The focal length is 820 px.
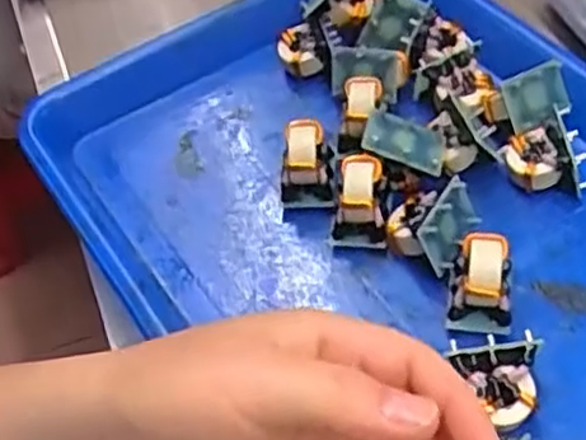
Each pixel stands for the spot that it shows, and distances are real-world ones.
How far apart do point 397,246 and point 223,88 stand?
0.496ft

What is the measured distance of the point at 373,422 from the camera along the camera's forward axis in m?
0.227

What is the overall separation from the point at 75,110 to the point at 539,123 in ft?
0.780

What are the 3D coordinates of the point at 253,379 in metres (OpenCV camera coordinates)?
(-0.011, 0.045, 0.232)

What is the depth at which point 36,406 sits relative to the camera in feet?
0.860

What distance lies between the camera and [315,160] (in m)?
0.385

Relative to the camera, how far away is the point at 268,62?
47.4cm

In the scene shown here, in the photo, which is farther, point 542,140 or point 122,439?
point 542,140

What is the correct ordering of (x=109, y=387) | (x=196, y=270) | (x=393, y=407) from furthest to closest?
1. (x=196, y=270)
2. (x=109, y=387)
3. (x=393, y=407)

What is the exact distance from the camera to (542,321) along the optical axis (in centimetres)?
34.5

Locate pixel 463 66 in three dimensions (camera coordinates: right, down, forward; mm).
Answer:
(88, -79, 420)

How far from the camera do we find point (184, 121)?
0.448 m

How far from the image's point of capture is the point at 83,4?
55.5 centimetres

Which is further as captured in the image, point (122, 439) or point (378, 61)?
point (378, 61)

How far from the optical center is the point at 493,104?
16.03 inches

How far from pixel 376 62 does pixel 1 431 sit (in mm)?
252

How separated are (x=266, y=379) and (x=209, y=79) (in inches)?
10.51

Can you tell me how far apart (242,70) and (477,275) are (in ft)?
0.687

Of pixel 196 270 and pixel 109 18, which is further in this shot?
pixel 109 18

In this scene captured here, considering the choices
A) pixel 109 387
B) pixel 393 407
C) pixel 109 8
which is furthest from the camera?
pixel 109 8

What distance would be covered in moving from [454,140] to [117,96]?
0.182m

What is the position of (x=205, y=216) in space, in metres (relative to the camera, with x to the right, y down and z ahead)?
(-0.043, -0.002, 0.405)

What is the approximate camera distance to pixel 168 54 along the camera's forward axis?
449 mm
